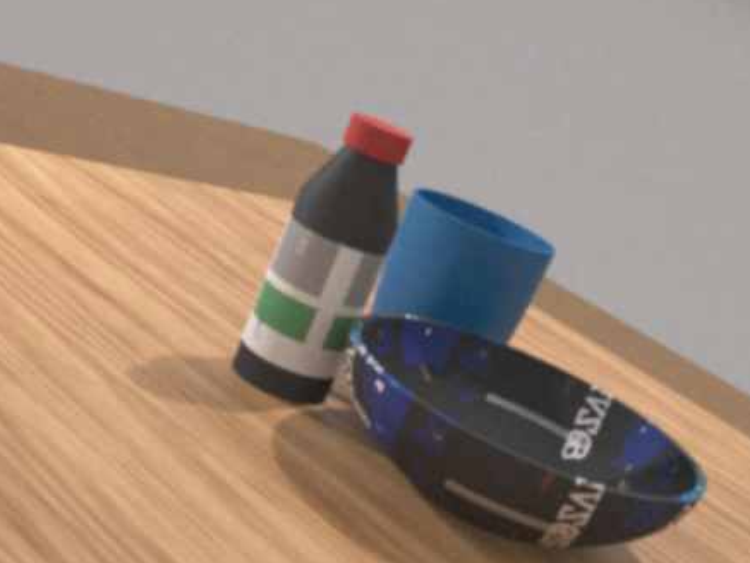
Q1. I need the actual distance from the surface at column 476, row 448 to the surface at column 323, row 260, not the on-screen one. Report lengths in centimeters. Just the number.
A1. 13

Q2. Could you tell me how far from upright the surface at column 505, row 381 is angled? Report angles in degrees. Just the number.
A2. 28

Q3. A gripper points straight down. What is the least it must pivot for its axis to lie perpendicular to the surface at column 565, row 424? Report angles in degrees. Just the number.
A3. 53

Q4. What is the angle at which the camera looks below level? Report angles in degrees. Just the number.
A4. 13

